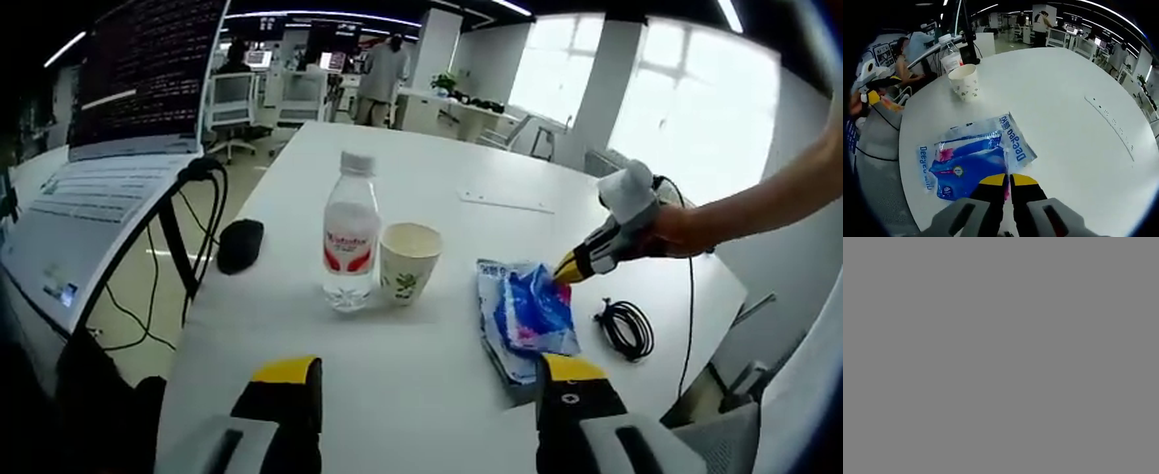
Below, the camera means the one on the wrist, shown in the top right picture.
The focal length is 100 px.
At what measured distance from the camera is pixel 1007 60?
0.392m

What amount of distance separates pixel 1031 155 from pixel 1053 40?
2.822 m

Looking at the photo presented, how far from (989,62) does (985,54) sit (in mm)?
1455

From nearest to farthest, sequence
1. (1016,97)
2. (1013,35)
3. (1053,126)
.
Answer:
(1053,126), (1016,97), (1013,35)

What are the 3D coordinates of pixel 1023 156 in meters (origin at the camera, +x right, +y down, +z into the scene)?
(0.028, 0.050, 0.152)

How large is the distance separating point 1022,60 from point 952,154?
433 millimetres

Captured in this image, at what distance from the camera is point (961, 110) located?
0.785 ft

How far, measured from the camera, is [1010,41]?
3.276 meters

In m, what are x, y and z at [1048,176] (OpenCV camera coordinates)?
(0.071, 0.087, 0.147)

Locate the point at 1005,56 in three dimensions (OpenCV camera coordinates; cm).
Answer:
(-0.3, -32.4, 42.4)

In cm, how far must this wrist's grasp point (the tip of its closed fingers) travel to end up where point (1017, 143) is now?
4.2

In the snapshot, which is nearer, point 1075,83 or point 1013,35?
point 1075,83

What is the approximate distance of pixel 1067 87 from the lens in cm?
27.4

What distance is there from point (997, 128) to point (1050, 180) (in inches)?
5.14

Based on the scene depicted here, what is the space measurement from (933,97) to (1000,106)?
9.56 inches

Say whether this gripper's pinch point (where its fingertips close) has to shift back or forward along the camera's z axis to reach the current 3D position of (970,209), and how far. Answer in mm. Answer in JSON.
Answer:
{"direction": "back", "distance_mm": 81}

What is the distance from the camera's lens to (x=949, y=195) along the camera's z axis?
0.121m

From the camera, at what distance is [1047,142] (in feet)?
0.600

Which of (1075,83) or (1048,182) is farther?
(1075,83)

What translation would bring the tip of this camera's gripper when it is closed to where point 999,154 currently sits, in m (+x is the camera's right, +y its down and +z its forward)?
(-0.021, -0.009, 0.029)

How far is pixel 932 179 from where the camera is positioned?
13.7 centimetres

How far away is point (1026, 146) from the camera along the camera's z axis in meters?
0.154

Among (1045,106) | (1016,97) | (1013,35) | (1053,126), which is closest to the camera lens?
(1053,126)

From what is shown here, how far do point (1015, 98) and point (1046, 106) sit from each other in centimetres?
7.9

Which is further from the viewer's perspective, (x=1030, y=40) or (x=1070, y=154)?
(x=1030, y=40)

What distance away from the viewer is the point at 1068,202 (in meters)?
0.115

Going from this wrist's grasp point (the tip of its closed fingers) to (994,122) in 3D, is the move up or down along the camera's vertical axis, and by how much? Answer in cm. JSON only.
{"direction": "up", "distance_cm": 5.8}
